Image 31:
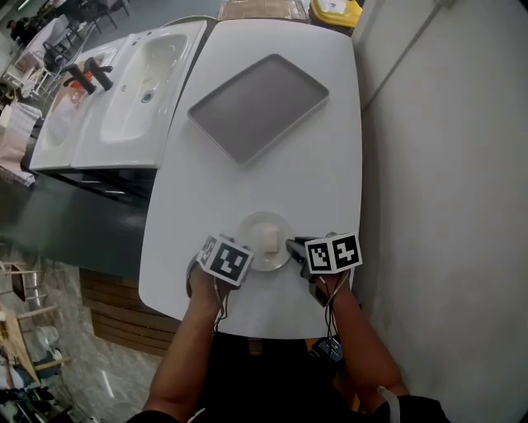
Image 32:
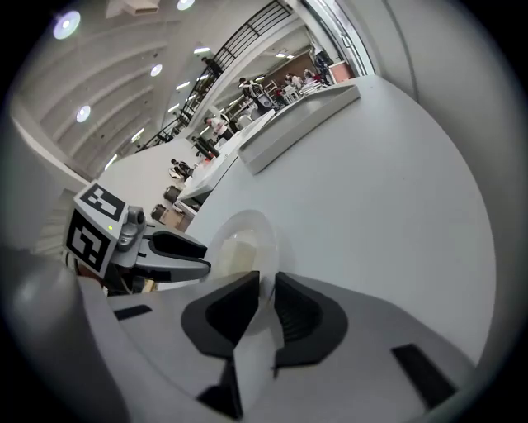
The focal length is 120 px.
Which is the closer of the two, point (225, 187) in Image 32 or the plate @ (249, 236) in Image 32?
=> the plate @ (249, 236) in Image 32
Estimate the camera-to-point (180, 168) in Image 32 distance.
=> 375.8 cm
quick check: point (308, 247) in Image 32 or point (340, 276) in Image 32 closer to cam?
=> point (340, 276) in Image 32
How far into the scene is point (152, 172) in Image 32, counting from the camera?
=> 327.6 cm
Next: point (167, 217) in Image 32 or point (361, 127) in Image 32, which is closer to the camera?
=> point (361, 127) in Image 32
